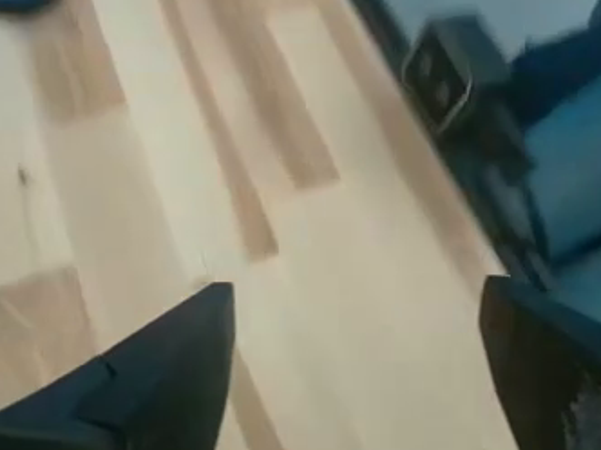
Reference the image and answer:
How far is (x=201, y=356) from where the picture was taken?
0.273ft

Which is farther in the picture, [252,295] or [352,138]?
[352,138]

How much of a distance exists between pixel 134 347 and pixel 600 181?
64.5 centimetres

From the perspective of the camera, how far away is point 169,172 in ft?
0.936

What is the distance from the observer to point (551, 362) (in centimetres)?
8.2

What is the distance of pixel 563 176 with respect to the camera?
2.025ft

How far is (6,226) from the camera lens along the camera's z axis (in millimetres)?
265

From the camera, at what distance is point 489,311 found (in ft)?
0.342

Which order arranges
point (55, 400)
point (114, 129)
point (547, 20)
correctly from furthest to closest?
1. point (547, 20)
2. point (114, 129)
3. point (55, 400)

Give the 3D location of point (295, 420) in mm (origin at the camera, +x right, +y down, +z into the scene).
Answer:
(-2, 81, 247)

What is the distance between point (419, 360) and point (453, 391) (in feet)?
0.064

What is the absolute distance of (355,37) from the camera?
334 millimetres

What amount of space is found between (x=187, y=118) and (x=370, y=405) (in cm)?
16.5

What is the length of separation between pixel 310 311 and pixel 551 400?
0.612ft

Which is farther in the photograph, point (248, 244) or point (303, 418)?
point (248, 244)

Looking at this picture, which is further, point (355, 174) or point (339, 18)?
point (339, 18)

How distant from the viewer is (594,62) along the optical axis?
71.0 cm

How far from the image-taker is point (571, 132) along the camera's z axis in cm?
63.7

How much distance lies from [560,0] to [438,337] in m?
1.534

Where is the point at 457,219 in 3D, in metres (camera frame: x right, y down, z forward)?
(0.079, -0.003, 0.294)

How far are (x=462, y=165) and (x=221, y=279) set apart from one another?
13.8 cm

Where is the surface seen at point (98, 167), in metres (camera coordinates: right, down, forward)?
(-0.097, -0.028, 0.282)

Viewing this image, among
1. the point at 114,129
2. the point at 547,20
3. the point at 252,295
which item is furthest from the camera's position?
the point at 547,20
